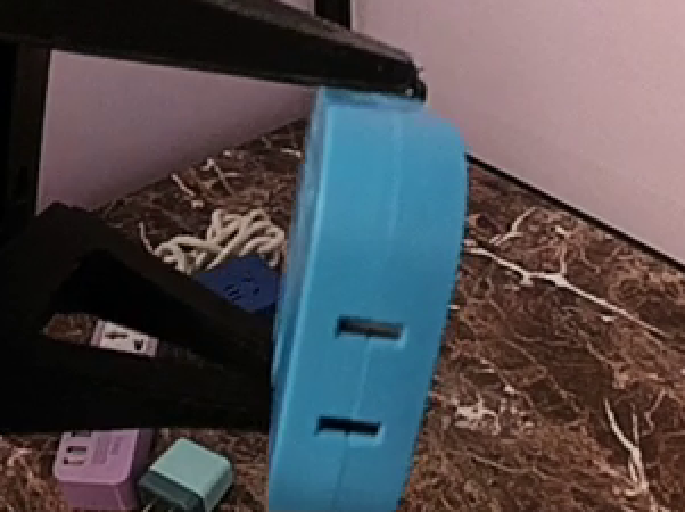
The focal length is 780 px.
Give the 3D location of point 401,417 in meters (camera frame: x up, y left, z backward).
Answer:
(-0.019, -0.007, -0.090)

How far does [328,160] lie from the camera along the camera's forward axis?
3.34 inches

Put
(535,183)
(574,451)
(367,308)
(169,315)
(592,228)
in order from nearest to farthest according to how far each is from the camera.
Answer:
(367,308), (169,315), (574,451), (592,228), (535,183)

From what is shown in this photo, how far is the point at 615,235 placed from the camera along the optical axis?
2.187 feet

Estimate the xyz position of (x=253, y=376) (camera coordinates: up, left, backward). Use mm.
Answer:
(-23, 17, -147)

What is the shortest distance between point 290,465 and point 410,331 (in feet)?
0.073

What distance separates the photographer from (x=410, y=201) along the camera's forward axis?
0.084 meters

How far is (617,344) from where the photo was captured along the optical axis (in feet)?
1.849

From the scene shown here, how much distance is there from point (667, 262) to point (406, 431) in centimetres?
61.1

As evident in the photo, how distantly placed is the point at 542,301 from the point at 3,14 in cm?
55.3

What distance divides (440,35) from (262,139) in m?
0.214

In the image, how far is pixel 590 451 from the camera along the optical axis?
0.487 metres

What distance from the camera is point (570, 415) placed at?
0.513 m

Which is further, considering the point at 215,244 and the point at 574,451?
the point at 215,244

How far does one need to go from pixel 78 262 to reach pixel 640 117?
58.1cm

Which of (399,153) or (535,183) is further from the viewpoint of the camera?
(535,183)

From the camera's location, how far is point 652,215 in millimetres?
665

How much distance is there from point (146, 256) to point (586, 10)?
1.862 ft

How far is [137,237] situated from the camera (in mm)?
676

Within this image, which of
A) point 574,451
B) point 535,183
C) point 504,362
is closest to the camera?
point 574,451

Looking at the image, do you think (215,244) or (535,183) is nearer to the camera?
(215,244)

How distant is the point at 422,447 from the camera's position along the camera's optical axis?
497 millimetres

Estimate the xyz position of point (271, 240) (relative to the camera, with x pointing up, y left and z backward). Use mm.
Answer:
(12, 54, -601)
